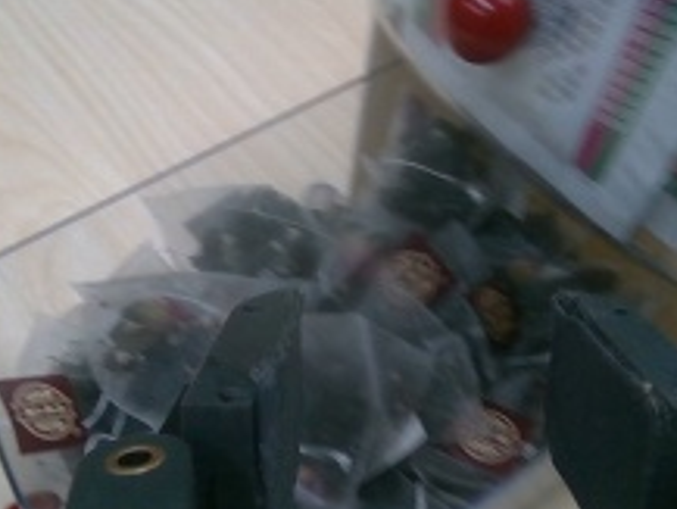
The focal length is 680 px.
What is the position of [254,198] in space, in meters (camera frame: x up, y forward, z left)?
(0.016, 0.194, 0.023)

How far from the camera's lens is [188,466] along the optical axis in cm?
6.6

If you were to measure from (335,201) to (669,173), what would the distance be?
0.324 ft

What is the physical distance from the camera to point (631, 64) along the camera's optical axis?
0.119 meters

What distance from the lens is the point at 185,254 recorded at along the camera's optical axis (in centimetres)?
17.9

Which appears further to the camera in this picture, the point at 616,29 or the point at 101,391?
the point at 101,391

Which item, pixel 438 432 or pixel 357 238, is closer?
pixel 438 432

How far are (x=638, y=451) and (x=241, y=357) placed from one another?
0.152 ft

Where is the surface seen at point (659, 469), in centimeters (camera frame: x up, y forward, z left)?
(-2.3, 6.9, -3.4)

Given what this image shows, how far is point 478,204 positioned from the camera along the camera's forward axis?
196mm

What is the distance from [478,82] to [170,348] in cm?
9.6

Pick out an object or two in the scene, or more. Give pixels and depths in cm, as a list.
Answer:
- dispenser box (653,48): 11.5 cm

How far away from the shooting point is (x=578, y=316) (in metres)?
0.091

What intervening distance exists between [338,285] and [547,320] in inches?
2.30

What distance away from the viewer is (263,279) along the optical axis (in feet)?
0.575

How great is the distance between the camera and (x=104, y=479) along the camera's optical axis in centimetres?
6.4

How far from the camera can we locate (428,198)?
0.639ft

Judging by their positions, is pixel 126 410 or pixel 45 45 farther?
pixel 45 45
